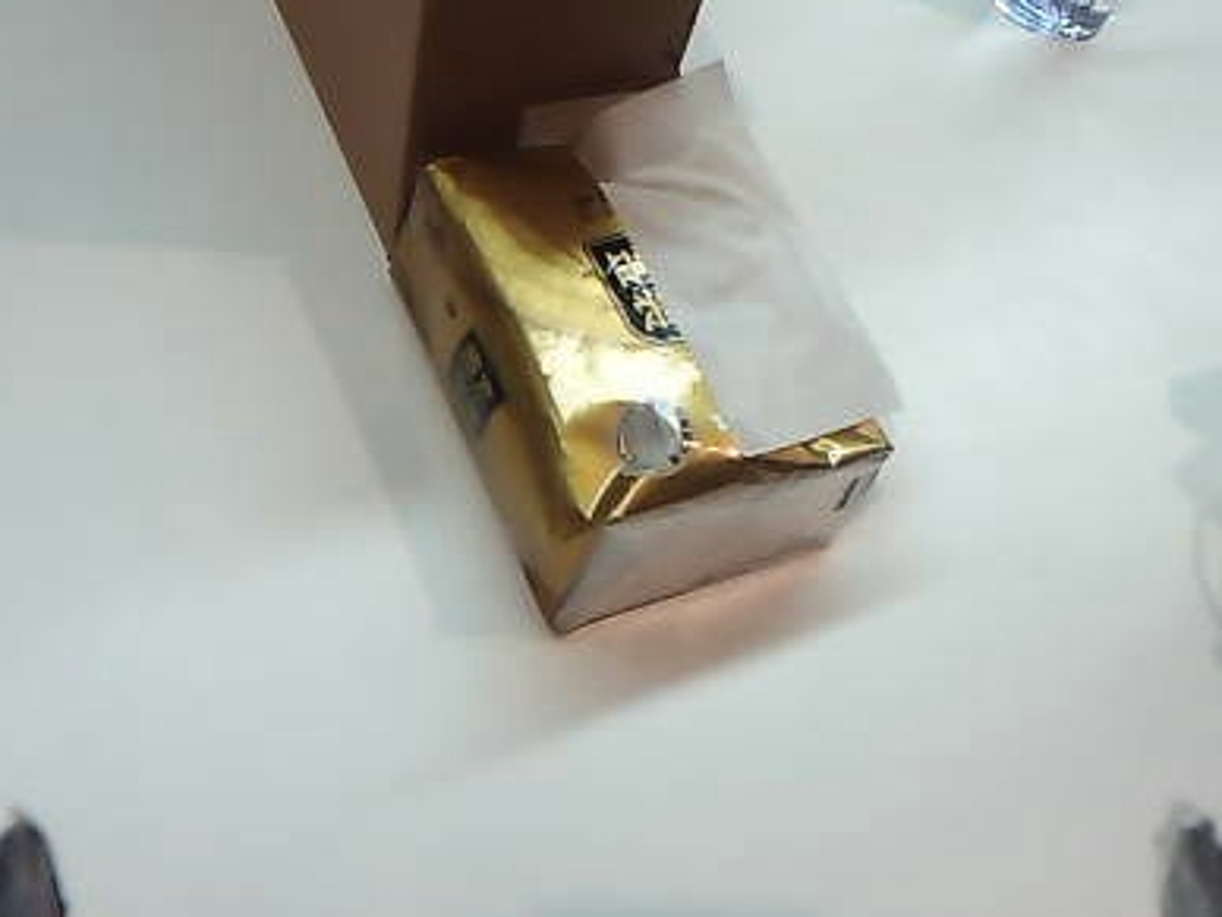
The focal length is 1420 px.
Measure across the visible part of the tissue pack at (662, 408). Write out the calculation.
True size ≈ 14.1 cm
Endpoints: (548, 150), (736, 573)
Apparent size = √((736 − 548)² + (573 − 150)²) = 463 px
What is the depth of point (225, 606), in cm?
38.4
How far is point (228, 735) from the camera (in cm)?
36.3
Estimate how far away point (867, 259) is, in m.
0.539
